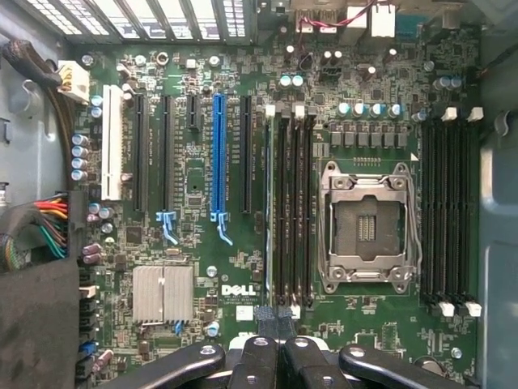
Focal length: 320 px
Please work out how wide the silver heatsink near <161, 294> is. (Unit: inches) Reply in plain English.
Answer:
Measured across, the silver heatsink near <161, 294> comes to 1.7 inches.
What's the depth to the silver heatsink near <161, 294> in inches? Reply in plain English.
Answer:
Looking through the camera, the silver heatsink near <161, 294> is about 9.6 inches away.
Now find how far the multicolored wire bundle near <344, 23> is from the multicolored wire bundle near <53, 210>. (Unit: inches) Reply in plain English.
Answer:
The multicolored wire bundle near <344, 23> lies at a distance from the multicolored wire bundle near <53, 210> of about 9.7 inches.
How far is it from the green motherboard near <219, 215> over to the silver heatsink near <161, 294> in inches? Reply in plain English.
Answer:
Measured in 3D, the distance from the green motherboard near <219, 215> to the silver heatsink near <161, 294> is 3.0 inches.
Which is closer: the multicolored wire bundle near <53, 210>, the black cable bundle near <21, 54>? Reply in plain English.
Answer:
Of the multicolored wire bundle near <53, 210> and the black cable bundle near <21, 54>, the lower depth value goes to the black cable bundle.
